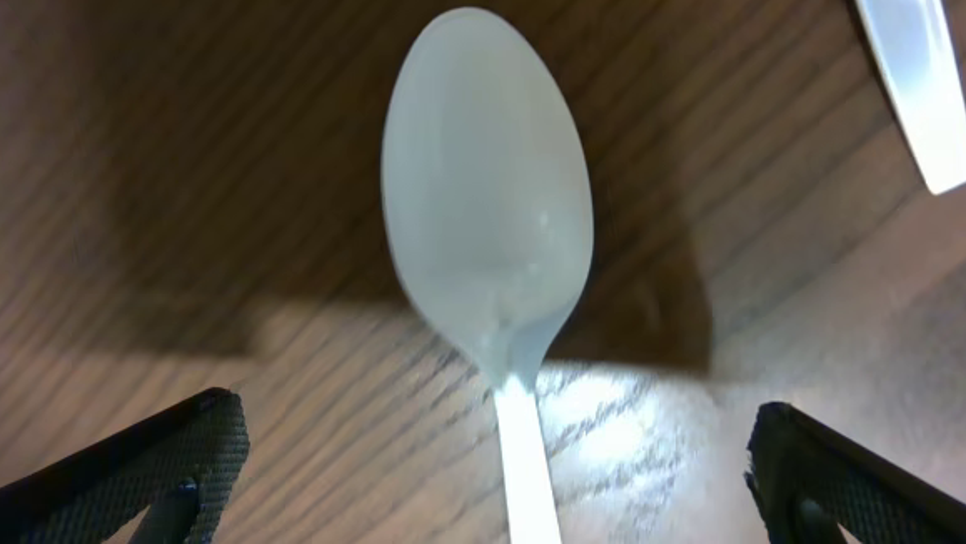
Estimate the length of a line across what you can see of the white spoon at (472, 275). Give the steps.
Physical span ≈ 3.5 cm
Opposite edges: (399, 275), (586, 275)
Span in the image = 586 − 399 = 187 px
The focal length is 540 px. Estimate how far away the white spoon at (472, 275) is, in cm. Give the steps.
Distance = focal length × physical span ÷ span in the image = 540 × 3.5 ÷ 187 = 10.1 cm
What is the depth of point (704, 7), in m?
0.090
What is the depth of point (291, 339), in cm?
11.0
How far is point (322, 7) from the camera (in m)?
0.093
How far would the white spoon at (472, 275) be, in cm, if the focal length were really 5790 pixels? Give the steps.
Distance = focal length × physical span ÷ span in the image = 5790 × 3.5 ÷ 187 = 108.4 cm
